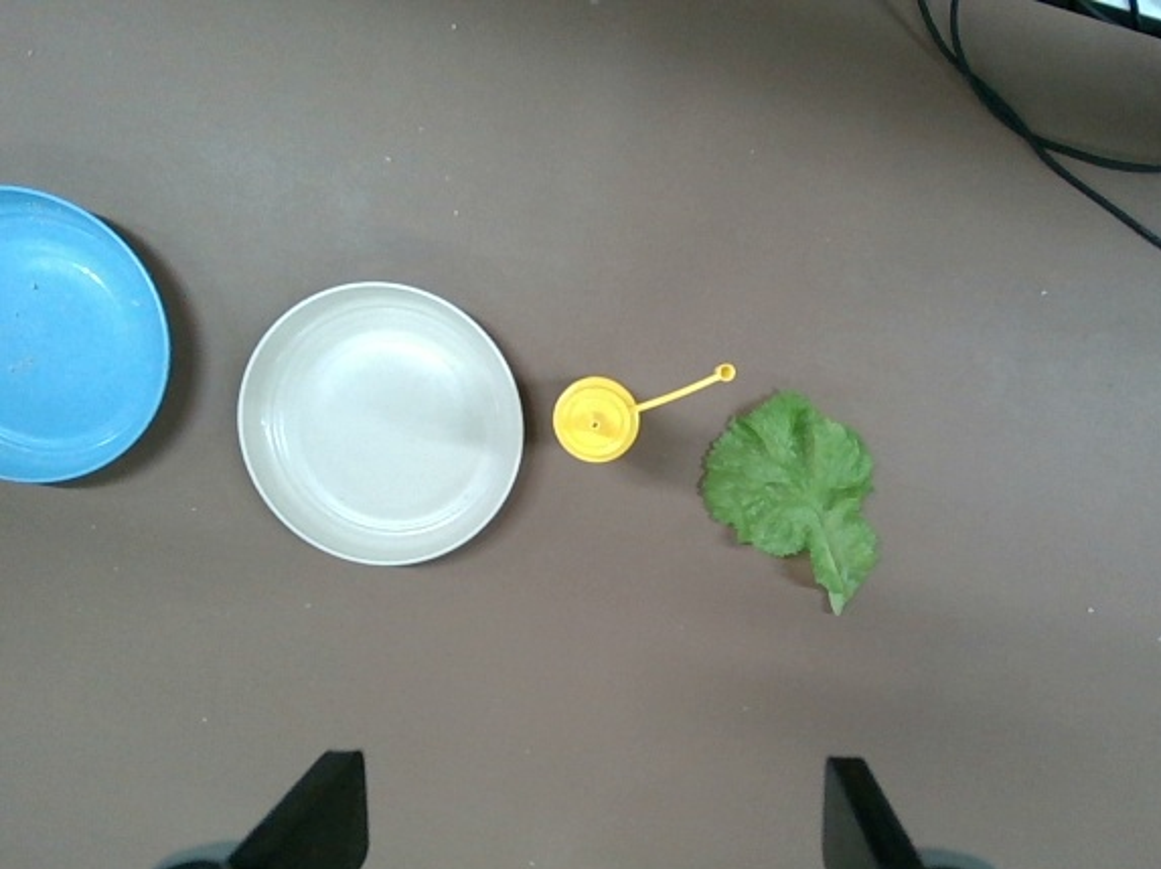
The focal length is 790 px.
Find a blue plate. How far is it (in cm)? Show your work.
Location: (84, 323)
Edge pixels: (85, 211), (85, 472)
Size in pixels = 472 - 211 = 261 px
True size: about 17.8 cm
Depth = focal length * true size / size in pixels = 790 * 17.8 / 261 = 53.9 cm
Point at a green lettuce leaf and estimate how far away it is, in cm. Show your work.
Location: (785, 475)
Edge pixels: (726, 432), (876, 546)
Size in pixels = sqrt((876 - 726)^2 + (546 - 432)^2) = 188 px
True size: about 14.3 cm
Depth = focal length * true size / size in pixels = 790 * 14.3 / 188 = 60.1 cm
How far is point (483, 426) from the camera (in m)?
0.566
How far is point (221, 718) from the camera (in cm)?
60.1
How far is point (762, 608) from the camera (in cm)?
60.5
